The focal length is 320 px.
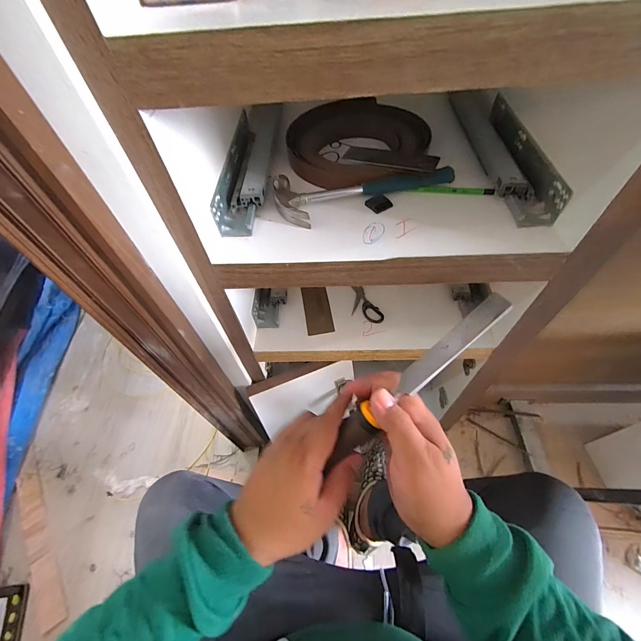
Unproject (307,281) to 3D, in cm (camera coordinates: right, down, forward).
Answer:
(-1.7, -5.1, 41.4)

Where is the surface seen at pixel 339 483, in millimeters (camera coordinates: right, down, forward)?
(16, 142, 277)

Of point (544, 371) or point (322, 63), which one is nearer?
point (322, 63)

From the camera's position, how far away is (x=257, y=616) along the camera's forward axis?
40.2 cm

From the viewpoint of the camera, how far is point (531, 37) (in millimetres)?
212

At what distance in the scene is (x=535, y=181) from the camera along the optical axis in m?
0.425

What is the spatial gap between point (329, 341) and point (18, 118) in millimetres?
457

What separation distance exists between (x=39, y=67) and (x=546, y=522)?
75.7 cm

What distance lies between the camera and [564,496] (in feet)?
1.536

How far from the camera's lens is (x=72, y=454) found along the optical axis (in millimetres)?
973

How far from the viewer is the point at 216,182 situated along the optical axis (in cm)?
40.5

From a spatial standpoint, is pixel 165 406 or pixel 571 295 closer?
pixel 571 295

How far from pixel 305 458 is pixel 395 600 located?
11.45 inches

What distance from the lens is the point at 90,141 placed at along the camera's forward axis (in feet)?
0.839

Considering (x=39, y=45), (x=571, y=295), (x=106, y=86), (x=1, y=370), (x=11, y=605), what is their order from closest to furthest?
(x=39, y=45) < (x=106, y=86) < (x=571, y=295) < (x=11, y=605) < (x=1, y=370)

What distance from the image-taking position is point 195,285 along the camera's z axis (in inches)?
16.55

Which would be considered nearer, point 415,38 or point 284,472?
point 415,38

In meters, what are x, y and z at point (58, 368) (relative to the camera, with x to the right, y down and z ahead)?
(-0.944, 0.172, 1.143)

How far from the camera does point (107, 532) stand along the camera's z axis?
0.858 metres

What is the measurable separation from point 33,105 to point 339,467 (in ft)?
1.233

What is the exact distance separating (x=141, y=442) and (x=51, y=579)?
355 mm

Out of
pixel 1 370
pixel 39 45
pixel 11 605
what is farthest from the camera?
pixel 1 370

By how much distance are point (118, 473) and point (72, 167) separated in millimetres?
950
